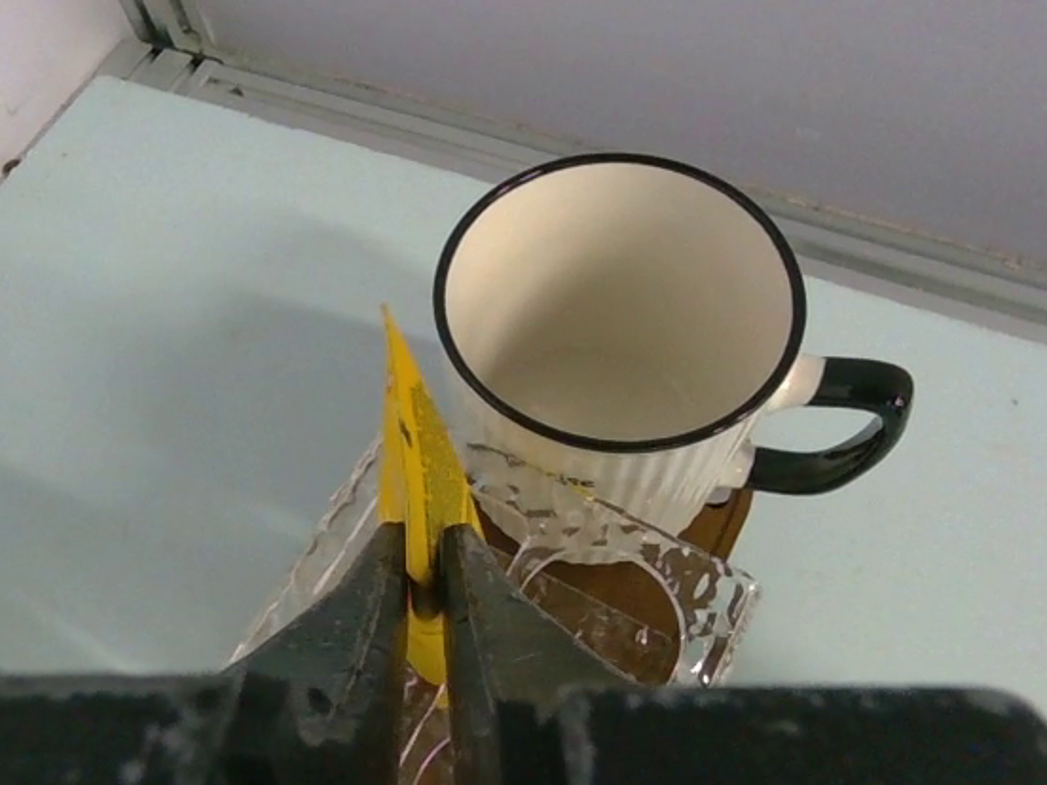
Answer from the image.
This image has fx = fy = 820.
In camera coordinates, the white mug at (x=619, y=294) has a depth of 10 in.
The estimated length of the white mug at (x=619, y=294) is 5 in.
